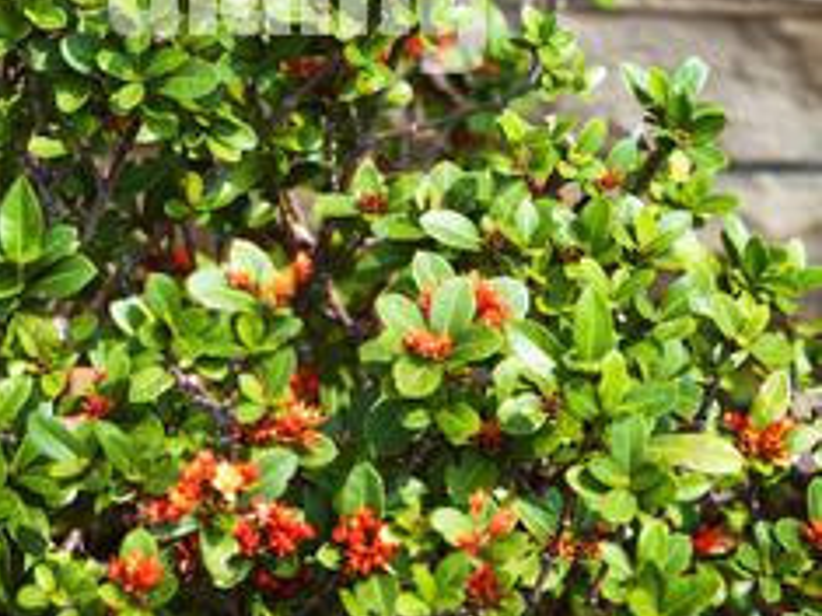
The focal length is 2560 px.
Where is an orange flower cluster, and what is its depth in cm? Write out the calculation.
Position in the image: (201, 488)
Edges: (148, 516), (253, 463)
Span in the image = √((253 − 148)² + (516 − 463)²) = 118 px
Physical span ≈ 4.8 cm
Distance = focal length × physical span / span in the image = 2560 × 4.8 / 118 = 104.1 cm
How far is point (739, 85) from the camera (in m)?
1.48
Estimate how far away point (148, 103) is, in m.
1.12
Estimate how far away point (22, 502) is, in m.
1.07
